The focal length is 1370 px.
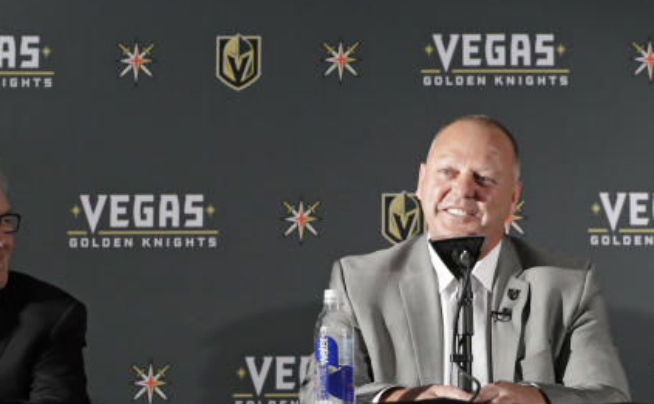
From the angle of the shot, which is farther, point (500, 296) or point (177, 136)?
point (177, 136)

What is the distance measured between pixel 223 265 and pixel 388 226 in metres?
0.44

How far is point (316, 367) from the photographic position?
2337mm

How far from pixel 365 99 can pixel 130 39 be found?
640 millimetres

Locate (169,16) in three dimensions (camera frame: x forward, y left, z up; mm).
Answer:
(3704, 411, 488)

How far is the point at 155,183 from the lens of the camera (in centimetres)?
362

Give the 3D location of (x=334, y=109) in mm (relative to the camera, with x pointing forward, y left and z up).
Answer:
(3611, -21, 242)

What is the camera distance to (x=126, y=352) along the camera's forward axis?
3.55m

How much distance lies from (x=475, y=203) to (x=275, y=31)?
3.08ft

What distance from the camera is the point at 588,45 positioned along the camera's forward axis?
3563 millimetres

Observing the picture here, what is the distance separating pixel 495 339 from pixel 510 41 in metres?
1.01

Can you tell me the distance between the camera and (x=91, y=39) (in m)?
3.71

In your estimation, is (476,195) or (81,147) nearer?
(476,195)

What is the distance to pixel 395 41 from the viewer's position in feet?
11.9

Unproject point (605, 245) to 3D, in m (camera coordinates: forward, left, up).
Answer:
(3.46, -0.71, -0.11)

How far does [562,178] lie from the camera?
3.51 m

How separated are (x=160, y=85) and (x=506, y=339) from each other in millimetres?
1283

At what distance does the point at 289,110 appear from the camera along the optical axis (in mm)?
3625

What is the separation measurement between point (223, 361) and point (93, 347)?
328mm

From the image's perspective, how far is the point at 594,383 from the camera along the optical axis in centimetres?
274

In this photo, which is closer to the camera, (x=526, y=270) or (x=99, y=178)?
(x=526, y=270)
